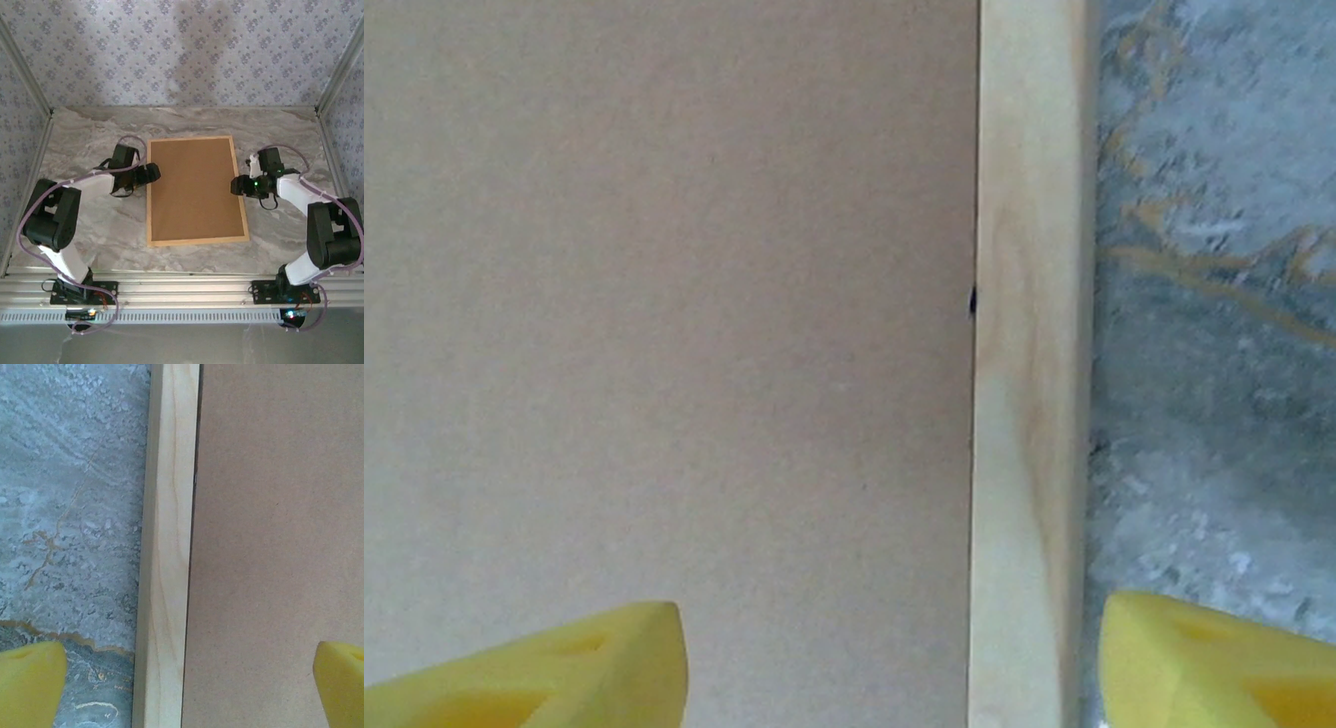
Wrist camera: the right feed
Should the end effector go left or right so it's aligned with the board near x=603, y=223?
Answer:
Left.
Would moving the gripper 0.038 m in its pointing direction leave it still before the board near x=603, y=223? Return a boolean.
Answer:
True
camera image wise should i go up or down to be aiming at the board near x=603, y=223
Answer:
Up.
